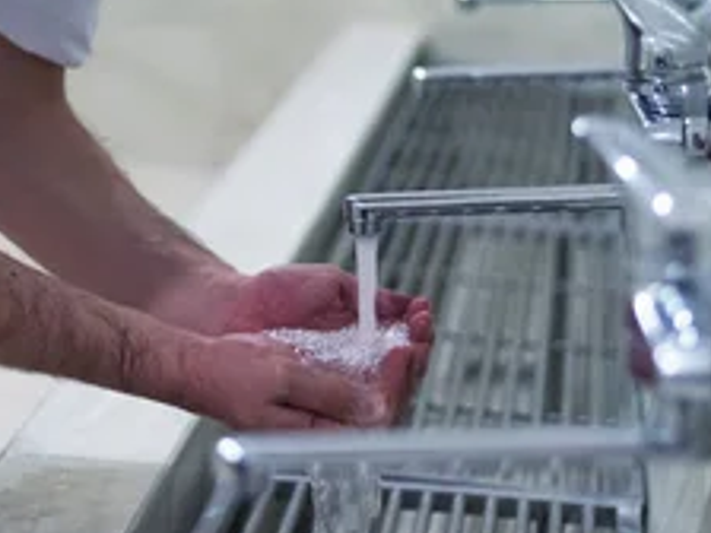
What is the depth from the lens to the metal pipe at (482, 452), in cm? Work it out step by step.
Edge pixels: (214, 458), (682, 446)
True size across the line of sight ≈ 17.2 cm
Apparent size = sqrt((682 - 214)^2 + (458 - 446)^2) = 468 px
Focal length ≈ 2220 px
Distance from the camera = focal length * true size / apparent size = 2220 * 17.2 / 468 = 81.6 cm
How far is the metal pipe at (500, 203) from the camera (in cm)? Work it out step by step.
Edge pixels: (343, 215), (623, 205)
True size across the line of sight ≈ 16.2 cm
Apparent size = sqrt((623 - 343)^2 + (215 - 205)^2) = 280 px
Distance from the camera = focal length * true size / apparent size = 2220 * 16.2 / 280 = 128.4 cm
